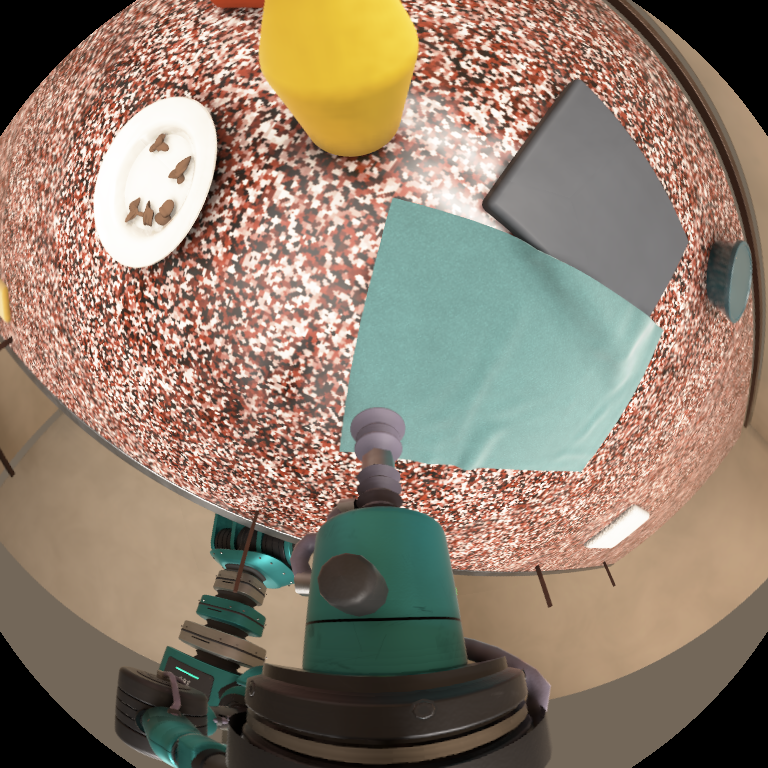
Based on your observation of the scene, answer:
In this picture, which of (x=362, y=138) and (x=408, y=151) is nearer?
(x=362, y=138)

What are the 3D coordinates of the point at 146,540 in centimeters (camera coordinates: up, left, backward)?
(-108.0, 163.9, -117.0)

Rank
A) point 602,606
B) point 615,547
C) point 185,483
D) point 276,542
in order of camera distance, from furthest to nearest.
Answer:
point 602,606, point 615,547, point 276,542, point 185,483

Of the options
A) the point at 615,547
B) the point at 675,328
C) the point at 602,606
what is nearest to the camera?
the point at 675,328

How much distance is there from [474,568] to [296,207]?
679 mm

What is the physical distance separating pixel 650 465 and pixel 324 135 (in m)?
0.707

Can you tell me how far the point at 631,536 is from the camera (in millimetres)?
610

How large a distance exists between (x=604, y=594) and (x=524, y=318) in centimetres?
191.1

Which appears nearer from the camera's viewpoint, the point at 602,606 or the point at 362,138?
the point at 362,138

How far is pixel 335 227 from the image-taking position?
17.3 centimetres

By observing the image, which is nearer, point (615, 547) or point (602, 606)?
point (615, 547)

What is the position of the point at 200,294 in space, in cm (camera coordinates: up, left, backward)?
(7.6, 15.6, -19.0)

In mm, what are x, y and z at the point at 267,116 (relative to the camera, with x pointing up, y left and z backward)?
(197, 86, -120)

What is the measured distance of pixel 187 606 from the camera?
102.2 centimetres

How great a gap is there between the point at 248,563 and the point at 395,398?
586 millimetres

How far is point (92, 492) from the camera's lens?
3.522 feet

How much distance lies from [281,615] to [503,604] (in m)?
1.636

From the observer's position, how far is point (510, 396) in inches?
9.88

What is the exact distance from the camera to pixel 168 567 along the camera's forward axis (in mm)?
1144

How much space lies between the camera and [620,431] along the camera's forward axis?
294 millimetres

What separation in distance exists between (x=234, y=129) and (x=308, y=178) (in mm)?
82

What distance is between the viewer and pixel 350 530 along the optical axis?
6.1cm

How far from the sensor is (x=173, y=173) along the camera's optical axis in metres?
0.126
